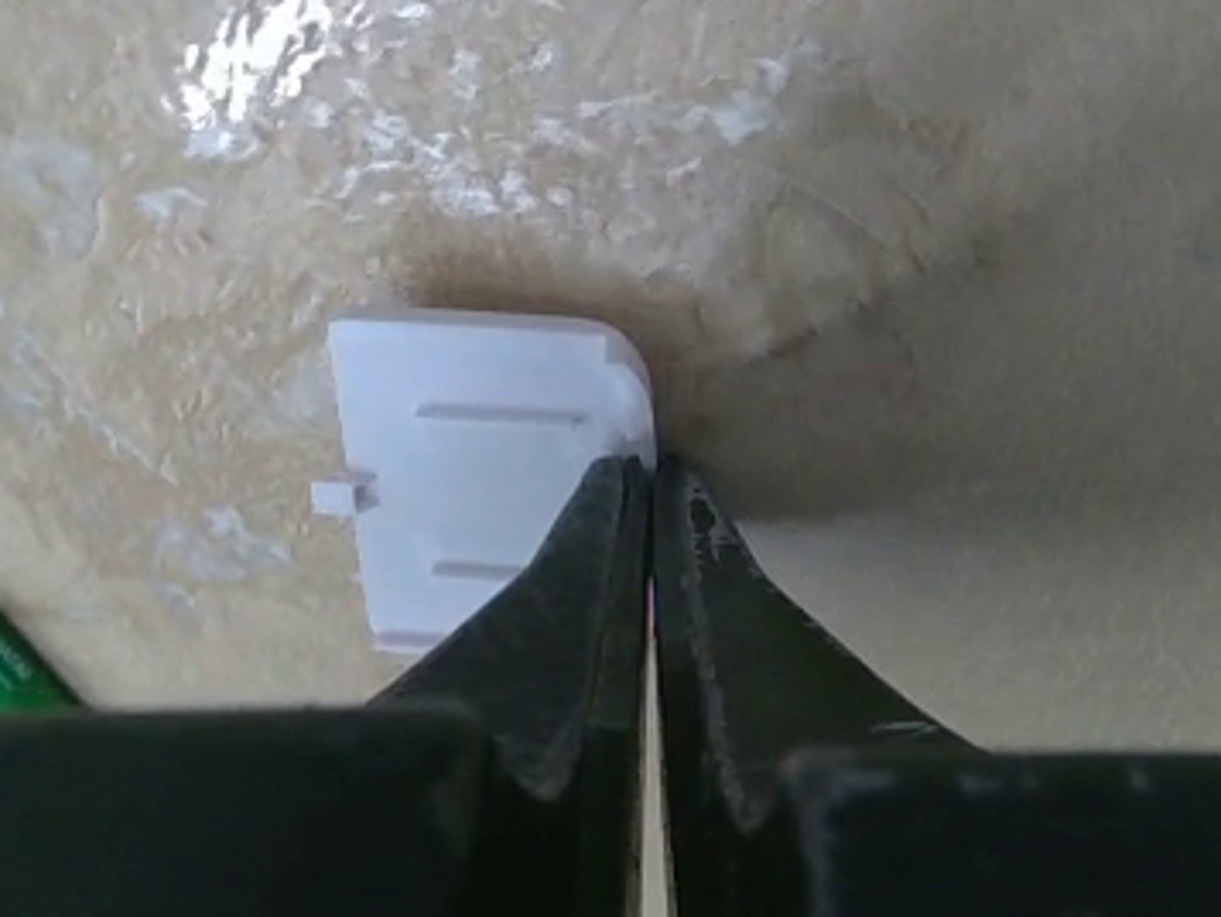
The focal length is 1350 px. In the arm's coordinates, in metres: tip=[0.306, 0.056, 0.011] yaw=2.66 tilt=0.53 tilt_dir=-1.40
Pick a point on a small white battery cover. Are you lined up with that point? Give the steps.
Small white battery cover: at (463, 487)
Where the gripper would land: (662, 478)
Offset right in the picture ≈ -0.021 m
Offset up in the picture ≈ -0.001 m
Picture right, in the arm's axes = (cos(yaw), sin(yaw)) = (cos(2.66), sin(2.66)) = (-0.886, 0.463)
Picture up, in the arm's axes = (-sin(yaw), cos(yaw)) = (-0.463, -0.886)
Move = offset right * picture right + offset up * picture up = -0.021 * (-0.886, 0.463) + (-0.001) * (-0.463, -0.886) = (0.019, -0.009) m
New position = tip + move = (0.306, 0.056) + (0.019, -0.009) = (0.325, 0.047) m
Length of the move = sqrt(0.019^2 + (-0.009)^2) = 0.021 m
Lined up (within 0.02 m)? 0.021 >= 0.02, so no
